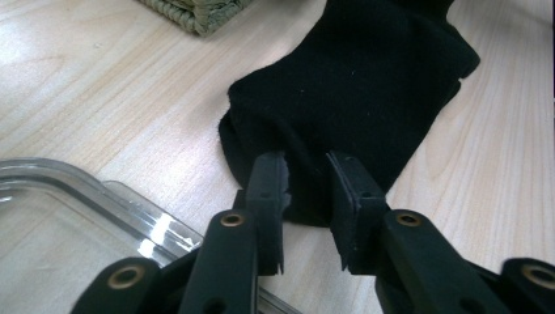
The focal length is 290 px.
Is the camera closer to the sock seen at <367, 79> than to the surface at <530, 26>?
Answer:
Yes.
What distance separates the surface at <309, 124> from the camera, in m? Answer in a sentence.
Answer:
The estimated depth of the surface at <309, 124> from the camera is 0.111 meters.
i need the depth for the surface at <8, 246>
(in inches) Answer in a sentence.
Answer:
The camera is separated from the surface at <8, 246> by 3.3 inches.
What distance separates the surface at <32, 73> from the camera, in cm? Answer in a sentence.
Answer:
The estimated depth of the surface at <32, 73> from the camera is 11.1 centimeters.
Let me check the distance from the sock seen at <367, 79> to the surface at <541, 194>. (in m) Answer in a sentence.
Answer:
Measured point to point, the sock seen at <367, 79> and the surface at <541, 194> are 0.114 meters apart.
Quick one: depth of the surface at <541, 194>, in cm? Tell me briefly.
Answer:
The surface at <541, 194> sits 15.3 centimeters from the camera.
